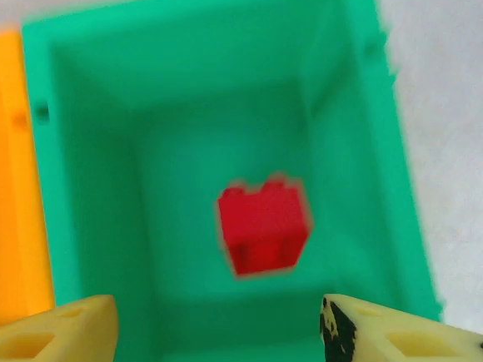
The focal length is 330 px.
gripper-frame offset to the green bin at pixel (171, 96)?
2.4 centimetres to the left, 3.9 centimetres up, 11.2 centimetres forward.
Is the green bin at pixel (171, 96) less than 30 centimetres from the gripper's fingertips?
Yep.
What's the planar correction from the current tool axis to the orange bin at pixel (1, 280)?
12.8 centimetres to the left, 6.2 centimetres down.
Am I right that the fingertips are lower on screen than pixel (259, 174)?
Yep.
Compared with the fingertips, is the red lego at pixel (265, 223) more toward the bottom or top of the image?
Top.
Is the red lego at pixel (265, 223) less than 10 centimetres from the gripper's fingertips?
Yep.
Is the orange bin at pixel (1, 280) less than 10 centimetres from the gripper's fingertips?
Nope.
